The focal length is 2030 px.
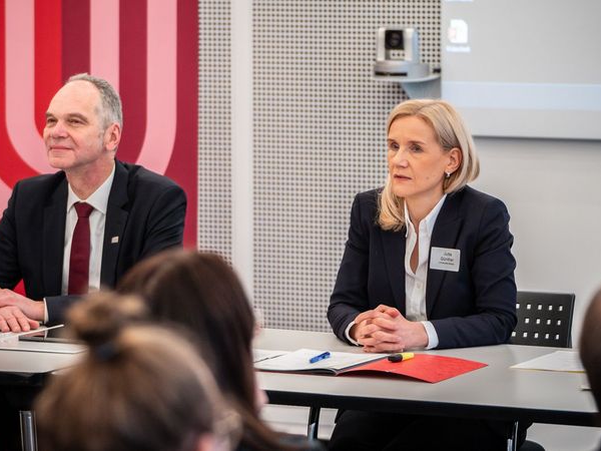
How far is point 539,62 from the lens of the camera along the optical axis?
31.3ft

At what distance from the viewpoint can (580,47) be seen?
9.48 metres

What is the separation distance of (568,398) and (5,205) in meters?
6.67

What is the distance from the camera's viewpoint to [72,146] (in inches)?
305

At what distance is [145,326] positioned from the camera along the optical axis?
247 cm

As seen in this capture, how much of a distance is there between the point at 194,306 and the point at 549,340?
13.1 ft

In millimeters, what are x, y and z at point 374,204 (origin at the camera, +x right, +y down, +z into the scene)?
(262, -73, 7247)

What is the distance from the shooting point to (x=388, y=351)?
20.2ft

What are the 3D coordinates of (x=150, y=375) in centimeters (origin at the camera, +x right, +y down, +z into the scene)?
(-16, 16, 222)

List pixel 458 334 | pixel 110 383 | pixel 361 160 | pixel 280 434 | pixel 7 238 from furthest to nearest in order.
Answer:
pixel 361 160
pixel 7 238
pixel 458 334
pixel 280 434
pixel 110 383

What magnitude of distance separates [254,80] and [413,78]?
4.05 feet

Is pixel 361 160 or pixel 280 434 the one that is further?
pixel 361 160

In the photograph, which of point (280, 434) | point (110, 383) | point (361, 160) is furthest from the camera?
point (361, 160)

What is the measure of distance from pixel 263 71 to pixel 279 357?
4699 millimetres

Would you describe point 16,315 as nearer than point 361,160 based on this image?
Yes

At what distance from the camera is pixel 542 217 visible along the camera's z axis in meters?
9.92

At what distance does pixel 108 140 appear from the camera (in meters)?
7.96

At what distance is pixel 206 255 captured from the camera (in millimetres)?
3464

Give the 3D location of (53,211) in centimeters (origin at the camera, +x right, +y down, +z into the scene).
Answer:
(-94, -5, 770)

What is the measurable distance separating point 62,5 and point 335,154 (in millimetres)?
1787

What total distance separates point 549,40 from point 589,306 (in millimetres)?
6400

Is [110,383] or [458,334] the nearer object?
[110,383]

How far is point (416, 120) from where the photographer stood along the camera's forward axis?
7.15 meters
